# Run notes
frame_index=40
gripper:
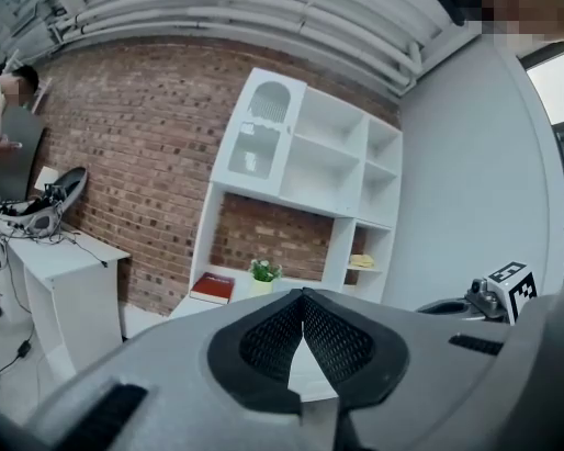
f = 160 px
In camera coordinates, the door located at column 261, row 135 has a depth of 68 cm.
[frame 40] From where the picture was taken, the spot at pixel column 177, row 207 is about 92 cm away.
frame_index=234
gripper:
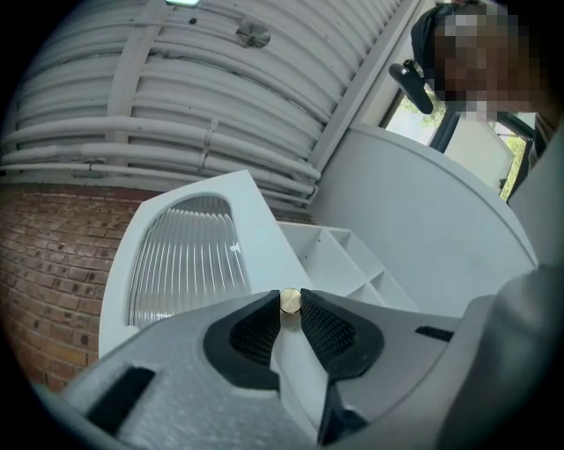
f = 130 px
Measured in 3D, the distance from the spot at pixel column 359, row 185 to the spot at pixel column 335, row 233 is 63 cm.
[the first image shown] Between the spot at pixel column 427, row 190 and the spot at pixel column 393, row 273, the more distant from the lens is the spot at pixel column 393, row 273.
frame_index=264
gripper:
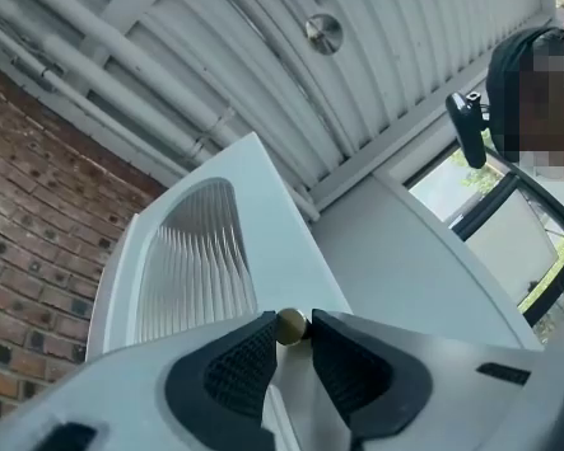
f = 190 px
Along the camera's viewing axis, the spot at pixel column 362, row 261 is 129 cm out.
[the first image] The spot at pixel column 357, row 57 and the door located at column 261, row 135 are 106 cm apart.
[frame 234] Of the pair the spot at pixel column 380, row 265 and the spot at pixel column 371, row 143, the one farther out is the spot at pixel column 371, row 143.
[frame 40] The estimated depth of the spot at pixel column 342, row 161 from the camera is 87 cm.
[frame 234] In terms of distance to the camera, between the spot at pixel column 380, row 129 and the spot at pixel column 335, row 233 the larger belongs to the spot at pixel column 380, row 129.
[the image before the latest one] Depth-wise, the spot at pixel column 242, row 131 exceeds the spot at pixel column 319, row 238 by 35 cm.
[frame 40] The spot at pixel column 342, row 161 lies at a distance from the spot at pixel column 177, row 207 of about 101 cm.
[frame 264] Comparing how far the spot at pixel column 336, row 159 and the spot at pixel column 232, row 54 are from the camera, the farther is the spot at pixel column 336, row 159.
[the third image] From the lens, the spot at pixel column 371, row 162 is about 144 cm away.
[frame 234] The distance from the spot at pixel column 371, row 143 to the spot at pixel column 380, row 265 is 103 cm.
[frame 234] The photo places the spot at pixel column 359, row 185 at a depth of 105 cm.
